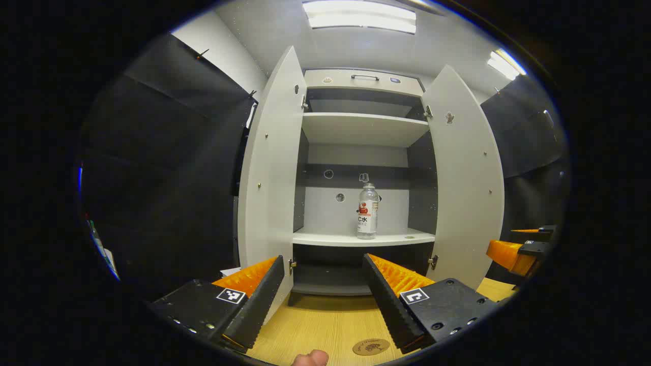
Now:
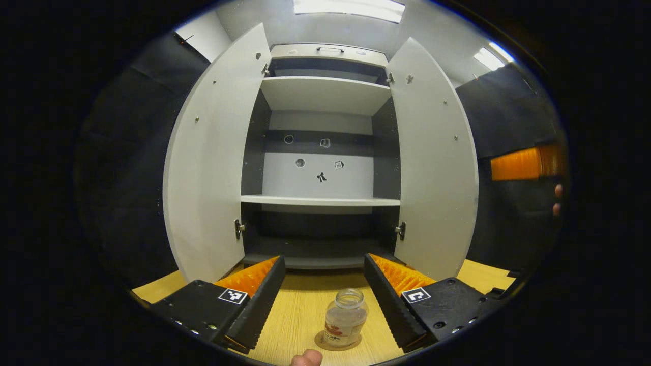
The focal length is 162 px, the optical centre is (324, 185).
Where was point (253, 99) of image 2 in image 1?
[297, 139]
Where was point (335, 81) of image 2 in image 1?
[375, 118]
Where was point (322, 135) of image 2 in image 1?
[360, 170]
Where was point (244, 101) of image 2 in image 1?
[291, 145]
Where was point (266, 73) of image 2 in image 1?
[305, 107]
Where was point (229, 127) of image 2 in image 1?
[282, 177]
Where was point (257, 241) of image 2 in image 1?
[302, 270]
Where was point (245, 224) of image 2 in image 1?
[296, 260]
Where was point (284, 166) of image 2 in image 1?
[324, 201]
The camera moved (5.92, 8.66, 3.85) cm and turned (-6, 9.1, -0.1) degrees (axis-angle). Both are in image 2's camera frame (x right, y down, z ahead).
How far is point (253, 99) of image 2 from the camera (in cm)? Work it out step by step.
Match in image 1: (297, 139)
Lens distortion: too large to triangulate
Depth by eye ≈ 38.0 cm
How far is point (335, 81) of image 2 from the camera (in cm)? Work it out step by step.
Match in image 1: (375, 118)
Lens distortion: too large to triangulate
Depth by eye ≈ 43.4 cm
